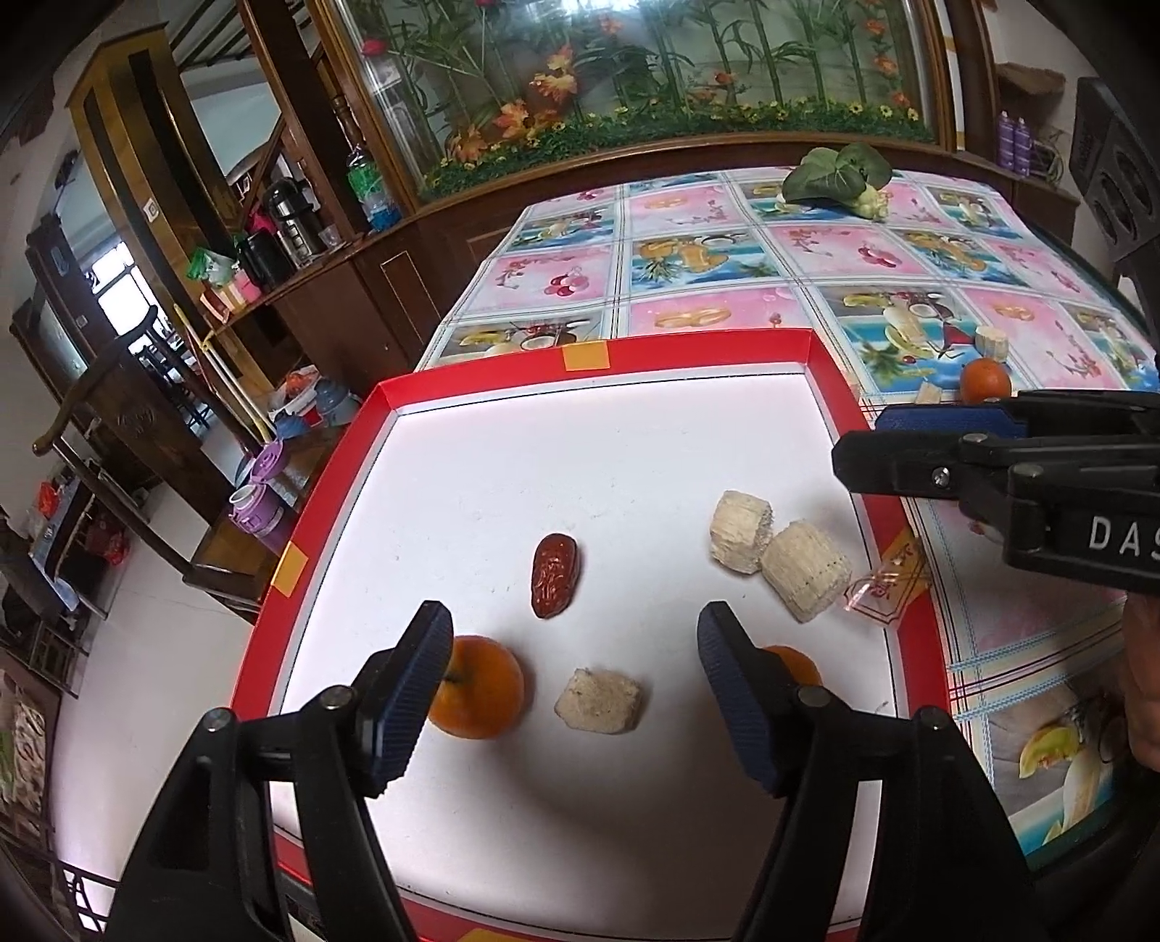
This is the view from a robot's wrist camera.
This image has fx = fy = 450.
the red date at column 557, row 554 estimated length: 0.031m
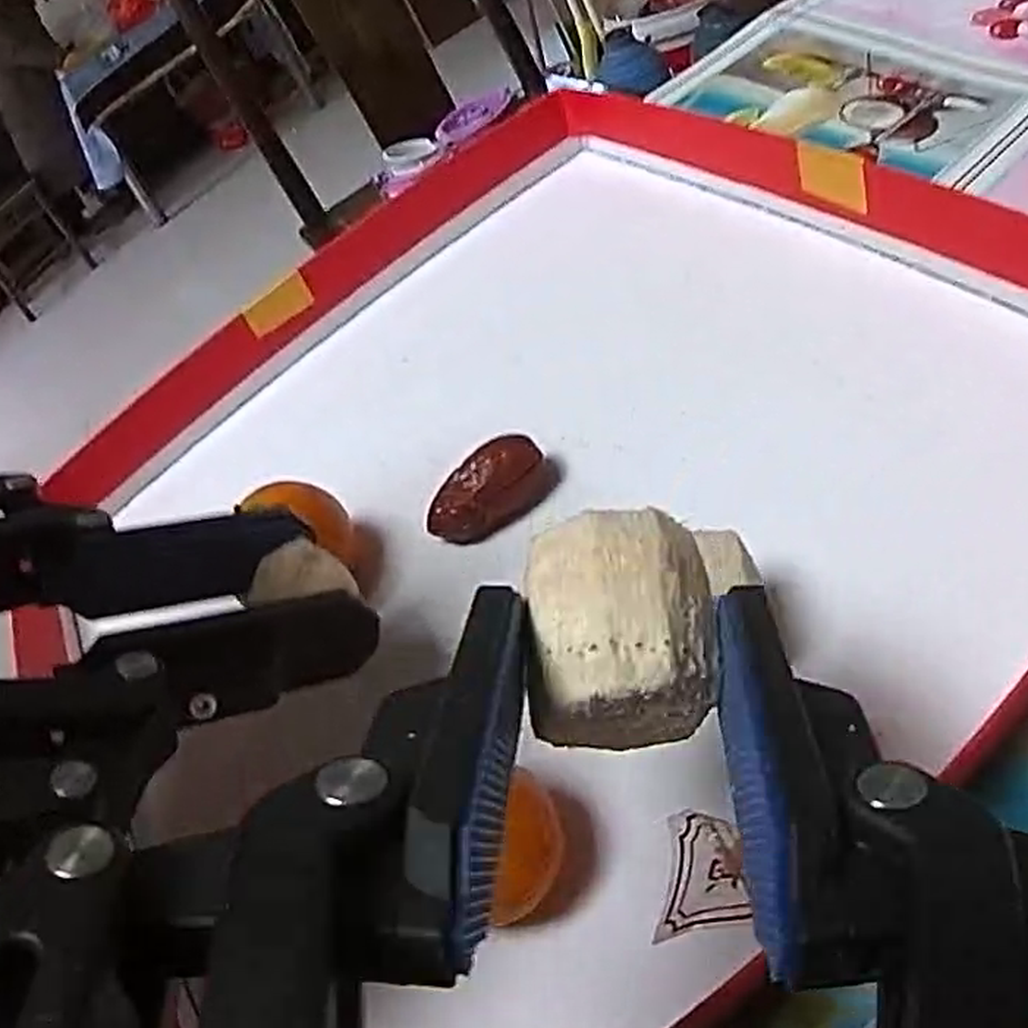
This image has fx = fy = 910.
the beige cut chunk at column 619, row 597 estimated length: 0.032m
